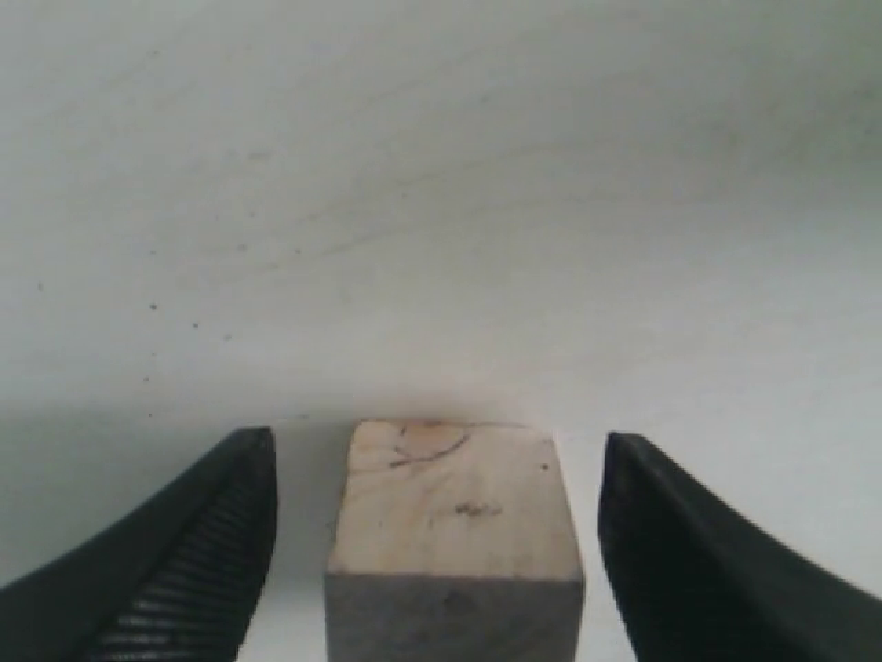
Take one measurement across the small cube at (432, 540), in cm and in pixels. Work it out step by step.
Actual size ~ 3.7 cm
Edge pixels: (334, 540), (576, 540)
Size in the image = 576 - 334 = 242 px
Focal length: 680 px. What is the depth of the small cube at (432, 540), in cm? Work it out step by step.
Distance = focal length * actual size / size in the image = 680 * 3.7 / 242 = 10.4 cm
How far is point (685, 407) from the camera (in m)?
0.135
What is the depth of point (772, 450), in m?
0.139
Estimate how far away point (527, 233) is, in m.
0.121
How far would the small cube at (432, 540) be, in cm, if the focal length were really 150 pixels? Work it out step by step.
Distance = focal length * actual size / size in the image = 150 * 3.7 / 242 = 2.3 cm
